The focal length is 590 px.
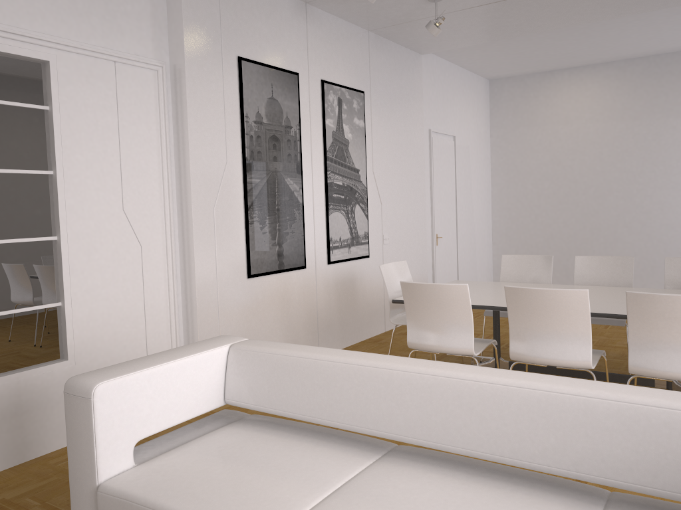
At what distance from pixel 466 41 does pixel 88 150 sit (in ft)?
15.5

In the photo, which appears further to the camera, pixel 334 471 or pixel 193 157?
pixel 193 157

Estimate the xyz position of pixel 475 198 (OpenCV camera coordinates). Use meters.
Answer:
(2.18, -0.72, 9.50)

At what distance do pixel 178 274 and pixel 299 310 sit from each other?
133cm

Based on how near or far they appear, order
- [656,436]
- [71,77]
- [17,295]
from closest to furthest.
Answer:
[656,436], [17,295], [71,77]

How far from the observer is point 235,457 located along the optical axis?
2159mm

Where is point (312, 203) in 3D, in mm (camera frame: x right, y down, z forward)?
(-265, -367, 5524)

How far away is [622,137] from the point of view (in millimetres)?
8918

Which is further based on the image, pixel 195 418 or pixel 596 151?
pixel 596 151

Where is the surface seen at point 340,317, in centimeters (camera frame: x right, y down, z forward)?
(0, 75, 594)

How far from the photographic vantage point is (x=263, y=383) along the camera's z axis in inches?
94.6

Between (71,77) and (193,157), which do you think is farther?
(193,157)

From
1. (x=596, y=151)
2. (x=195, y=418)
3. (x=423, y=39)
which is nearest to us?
(x=195, y=418)

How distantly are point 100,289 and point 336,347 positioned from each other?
2644 mm

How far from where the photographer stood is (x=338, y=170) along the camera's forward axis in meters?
5.86

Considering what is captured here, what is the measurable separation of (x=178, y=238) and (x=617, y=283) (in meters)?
3.63

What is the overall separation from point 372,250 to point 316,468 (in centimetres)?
448

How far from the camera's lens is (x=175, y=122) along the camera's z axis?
171 inches

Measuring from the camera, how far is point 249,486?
1.92m

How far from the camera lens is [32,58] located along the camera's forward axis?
137 inches

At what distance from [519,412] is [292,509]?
0.75m

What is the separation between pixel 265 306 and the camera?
4.98 metres

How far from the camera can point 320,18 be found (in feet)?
18.4
